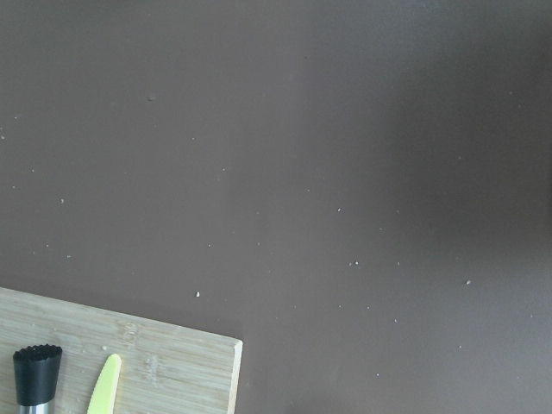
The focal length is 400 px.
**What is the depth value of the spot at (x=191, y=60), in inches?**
12.3

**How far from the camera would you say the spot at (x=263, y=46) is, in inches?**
11.8

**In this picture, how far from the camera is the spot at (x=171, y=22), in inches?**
12.5

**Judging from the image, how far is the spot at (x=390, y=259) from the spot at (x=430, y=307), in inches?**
1.6

